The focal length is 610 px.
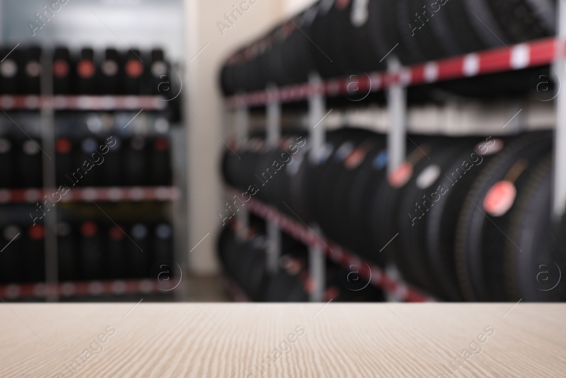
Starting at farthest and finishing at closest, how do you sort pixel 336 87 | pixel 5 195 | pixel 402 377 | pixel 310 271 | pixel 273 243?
pixel 5 195
pixel 273 243
pixel 310 271
pixel 336 87
pixel 402 377

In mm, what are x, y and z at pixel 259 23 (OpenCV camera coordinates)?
(-237, -1649, 6073)

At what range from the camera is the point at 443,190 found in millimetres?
1674

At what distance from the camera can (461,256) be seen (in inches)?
61.3

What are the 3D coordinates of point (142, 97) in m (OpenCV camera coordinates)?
(-1.16, -0.75, 5.00)

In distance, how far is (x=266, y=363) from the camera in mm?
521

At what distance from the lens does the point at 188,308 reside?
75 cm

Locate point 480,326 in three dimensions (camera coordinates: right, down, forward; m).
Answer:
(0.20, 0.14, 0.64)

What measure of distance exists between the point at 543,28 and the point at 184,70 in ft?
15.8

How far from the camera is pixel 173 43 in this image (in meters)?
6.40

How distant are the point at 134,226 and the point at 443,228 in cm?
384

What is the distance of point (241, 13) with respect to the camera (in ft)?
19.4

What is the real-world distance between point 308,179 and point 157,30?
4.10 meters

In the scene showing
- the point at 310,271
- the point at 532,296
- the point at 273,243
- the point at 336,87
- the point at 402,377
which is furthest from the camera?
the point at 273,243

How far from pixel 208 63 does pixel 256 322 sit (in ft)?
18.2

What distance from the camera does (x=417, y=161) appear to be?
1.99 m

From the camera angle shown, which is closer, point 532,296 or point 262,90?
point 532,296

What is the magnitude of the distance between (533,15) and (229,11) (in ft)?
16.0

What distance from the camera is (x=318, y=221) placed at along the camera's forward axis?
276cm

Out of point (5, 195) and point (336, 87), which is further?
point (5, 195)

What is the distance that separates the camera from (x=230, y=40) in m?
6.01

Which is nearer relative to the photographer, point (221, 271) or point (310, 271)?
point (310, 271)

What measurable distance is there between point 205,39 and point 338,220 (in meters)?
3.94
